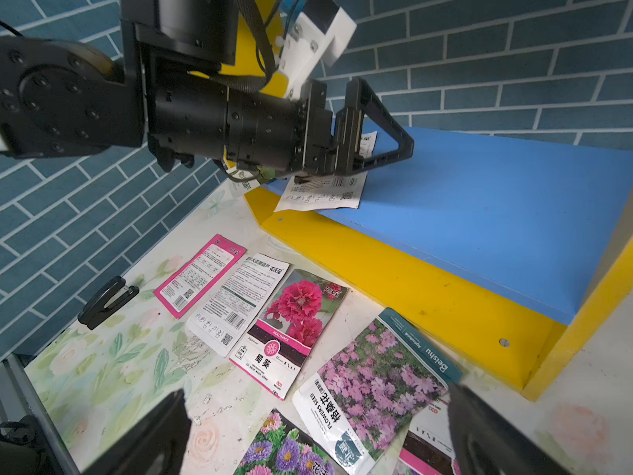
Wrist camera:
- depth to pixel (236, 306): 453 millimetres.
- pixel (486, 451) depth: 72 millimetres.
- depth reading for pixel (235, 156): 225 millimetres.
- dist pixel (592, 300) to pixel (486, 451): 162 millimetres.
- pixel (378, 225) rearward offset from pixel (2, 66): 142 millimetres.
- depth at pixel (142, 202): 690 millimetres.
